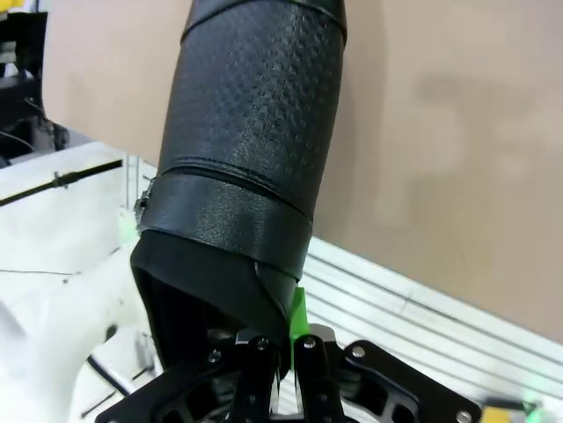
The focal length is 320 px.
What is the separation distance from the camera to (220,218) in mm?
99

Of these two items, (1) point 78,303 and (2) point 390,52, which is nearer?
(2) point 390,52

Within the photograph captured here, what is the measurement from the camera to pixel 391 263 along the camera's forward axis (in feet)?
0.737

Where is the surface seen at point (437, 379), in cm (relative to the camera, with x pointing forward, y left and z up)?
(39.4, -23.2, -23.9)

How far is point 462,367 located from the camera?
1.211ft

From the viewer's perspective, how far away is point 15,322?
32.6 cm

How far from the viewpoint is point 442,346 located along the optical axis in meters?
0.375

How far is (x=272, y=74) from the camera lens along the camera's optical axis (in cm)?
10.5

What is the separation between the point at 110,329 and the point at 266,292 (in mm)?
447

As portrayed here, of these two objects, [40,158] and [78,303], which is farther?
[40,158]

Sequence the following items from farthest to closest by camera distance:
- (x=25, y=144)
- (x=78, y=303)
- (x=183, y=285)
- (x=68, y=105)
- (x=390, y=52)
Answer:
1. (x=25, y=144)
2. (x=78, y=303)
3. (x=68, y=105)
4. (x=390, y=52)
5. (x=183, y=285)

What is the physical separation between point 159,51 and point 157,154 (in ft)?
0.336

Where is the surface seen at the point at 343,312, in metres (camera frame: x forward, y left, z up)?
(0.432, -0.087, -0.132)

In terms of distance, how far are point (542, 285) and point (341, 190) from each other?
6.61 inches

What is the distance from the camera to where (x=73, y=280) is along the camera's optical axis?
1.363 ft

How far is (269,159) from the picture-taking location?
10.5 cm

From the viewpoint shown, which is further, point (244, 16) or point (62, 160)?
point (62, 160)

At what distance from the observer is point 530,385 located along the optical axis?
319 mm

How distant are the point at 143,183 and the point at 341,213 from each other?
430 mm

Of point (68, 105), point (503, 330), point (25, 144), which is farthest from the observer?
point (25, 144)

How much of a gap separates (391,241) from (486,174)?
8.3 centimetres

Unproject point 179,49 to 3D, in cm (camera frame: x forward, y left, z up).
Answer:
(24.6, 9.0, 14.8)

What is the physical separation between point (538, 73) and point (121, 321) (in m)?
0.574
